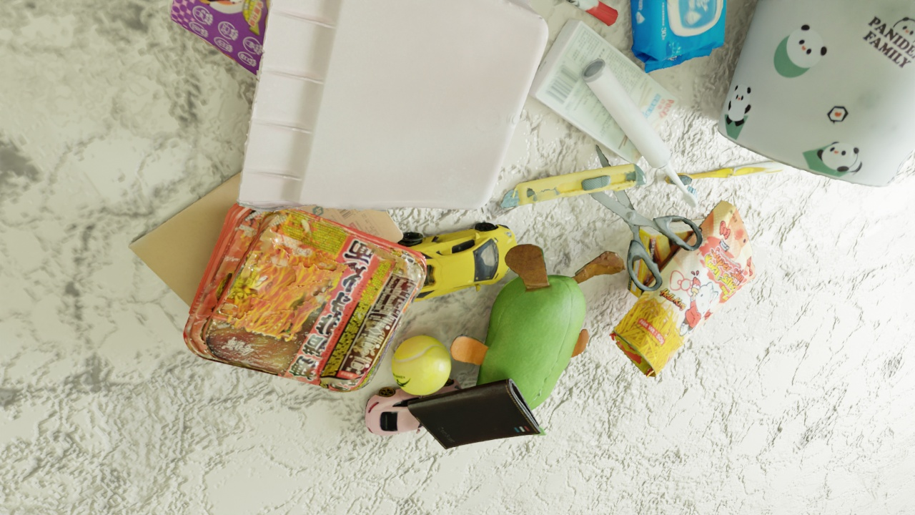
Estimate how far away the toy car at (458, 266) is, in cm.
69.4
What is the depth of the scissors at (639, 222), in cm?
73.2
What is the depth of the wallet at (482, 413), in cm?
72.8
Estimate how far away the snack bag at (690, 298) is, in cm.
78.7
